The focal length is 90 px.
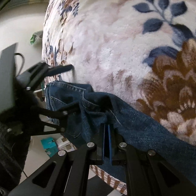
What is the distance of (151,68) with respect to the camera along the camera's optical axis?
9.3cm

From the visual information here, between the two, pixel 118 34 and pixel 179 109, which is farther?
pixel 118 34

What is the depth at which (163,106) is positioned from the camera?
87 mm

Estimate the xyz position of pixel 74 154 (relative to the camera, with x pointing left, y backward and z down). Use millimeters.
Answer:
(20, -65, 46)

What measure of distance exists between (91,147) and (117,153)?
0.022 metres

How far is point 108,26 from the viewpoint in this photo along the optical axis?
12.1 cm

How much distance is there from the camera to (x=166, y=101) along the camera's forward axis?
0.084 meters

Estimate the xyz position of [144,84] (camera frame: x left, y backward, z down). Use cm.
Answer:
(-5.7, -10.4, -1.7)

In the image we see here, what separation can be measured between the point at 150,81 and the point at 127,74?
0.114 feet

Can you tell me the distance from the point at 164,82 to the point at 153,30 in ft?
0.215

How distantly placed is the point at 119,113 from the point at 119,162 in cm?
7.1

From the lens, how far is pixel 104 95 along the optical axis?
0.135 metres

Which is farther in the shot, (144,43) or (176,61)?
(144,43)

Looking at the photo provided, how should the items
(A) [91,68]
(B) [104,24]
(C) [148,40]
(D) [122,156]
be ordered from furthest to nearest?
(A) [91,68], (B) [104,24], (C) [148,40], (D) [122,156]

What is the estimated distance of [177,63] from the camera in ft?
0.212

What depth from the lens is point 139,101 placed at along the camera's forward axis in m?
0.113

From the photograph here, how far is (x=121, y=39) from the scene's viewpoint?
0.114 meters
